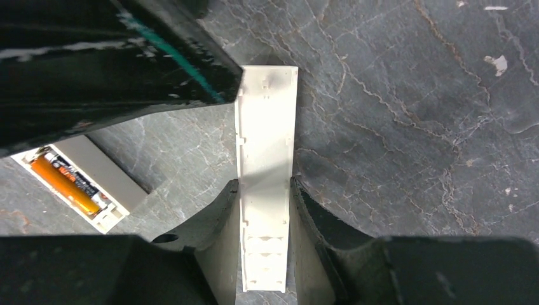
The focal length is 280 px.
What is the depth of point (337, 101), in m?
0.134
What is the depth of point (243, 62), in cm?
13.4
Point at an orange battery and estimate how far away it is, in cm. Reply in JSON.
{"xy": [64, 185], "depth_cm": 15.6}
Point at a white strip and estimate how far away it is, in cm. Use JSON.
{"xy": [268, 91], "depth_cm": 12.9}
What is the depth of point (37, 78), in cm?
6.2
